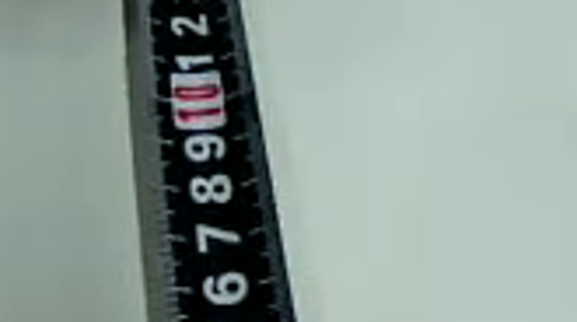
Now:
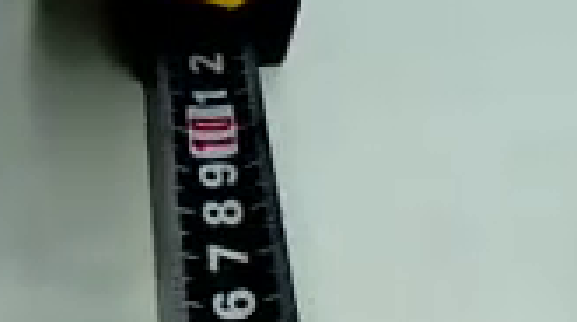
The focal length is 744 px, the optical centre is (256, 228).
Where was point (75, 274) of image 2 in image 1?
[48, 60]
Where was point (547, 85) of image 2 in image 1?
out of view
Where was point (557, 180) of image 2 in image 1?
out of view
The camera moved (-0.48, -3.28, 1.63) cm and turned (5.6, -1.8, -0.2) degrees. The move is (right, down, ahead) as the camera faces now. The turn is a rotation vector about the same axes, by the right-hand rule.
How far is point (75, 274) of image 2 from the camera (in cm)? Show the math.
Match in image 1: (48, 60)
Lens distortion: too large to triangulate
Estimated depth ≈ 15.5 cm
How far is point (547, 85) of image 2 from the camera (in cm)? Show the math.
Match in image 1: out of view, so can't triangulate
Estimated depth ≈ 17.5 cm
